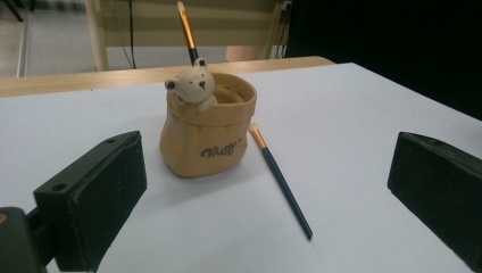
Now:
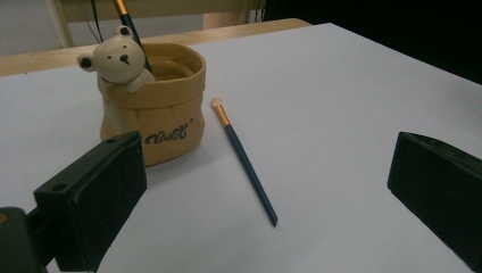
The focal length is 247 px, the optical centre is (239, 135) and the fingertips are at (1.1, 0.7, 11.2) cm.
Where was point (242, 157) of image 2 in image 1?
[278, 176]
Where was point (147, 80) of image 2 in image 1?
[213, 102]
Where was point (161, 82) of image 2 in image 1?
[223, 105]
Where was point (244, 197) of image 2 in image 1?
[281, 211]
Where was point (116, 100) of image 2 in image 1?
[185, 117]
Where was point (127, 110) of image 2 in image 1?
[192, 126]
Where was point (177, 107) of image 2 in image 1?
[231, 127]
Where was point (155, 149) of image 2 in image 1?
[206, 162]
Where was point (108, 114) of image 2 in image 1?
[174, 128]
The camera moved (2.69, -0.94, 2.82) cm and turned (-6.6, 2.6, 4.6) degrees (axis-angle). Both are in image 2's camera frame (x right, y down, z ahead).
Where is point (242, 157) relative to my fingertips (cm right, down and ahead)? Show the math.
In image 1: (278, 176)
Lens distortion: small
Corrected for the turn = (278, 176) rotated by (6.6, -2.6, -4.6) degrees = (268, 144)
Shift in x = 268 - 242 = 26 px
Pixels from centre = 268 - 239 = 29 px
Depth = (focal length × move right - pixels from centre × move ahead) / shift = (247 × 2.69 - 29 × 2.82) / 26 = (664.43 - 81.78) / 26 = 582.65 / 26 = 22.4 cm
Right of the camera = (x - centre x) × depth / focal length = (242 - 239) × 22.4 / 247 = 0.3 cm
Down from the camera = (y - centre y) × depth / focal length = (157 - 135) × 22.4 / 247 = 2.0 cm
Offset = (right, down, depth) - fingertips = (0.3, 2.0, 22.4) - (1.1, 0.7, 11.2) = (-0.8, 1.3, 11.2) cm
Between the fingers? no
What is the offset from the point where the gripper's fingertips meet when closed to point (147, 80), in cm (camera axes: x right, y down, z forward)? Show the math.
In image 1: (213, 102)
Lens distortion: small
Corrected for the turn = (213, 102) rotated by (6.6, -2.6, -4.6) degrees = (197, 75)
Shift in x = 197 - 147 = 50 px
Pixels from centre = 197 - 239 = -42 px
Depth = (focal length × move right - pixels from centre × move ahead) / shift = (247 × 2.69 - (-42) × 2.82) / 50 = (664.43 - (-118.44)) / 50 = 782.87 / 50 = 15.7 cm
Right of the camera = (x - centre x) × depth / focal length = (147 - 239) × 15.7 / 247 = -5.8 cm
Down from the camera = (y - centre y) × depth / focal length = (80 - 135) × 15.7 / 247 = -3.5 cm
Offset = (right, down, depth) - fingertips = (-5.8, -3.5, 15.7) - (1.1, 0.7, 11.2) = (-6.9, -4.2, 4.5) cm
Between the fingers? no
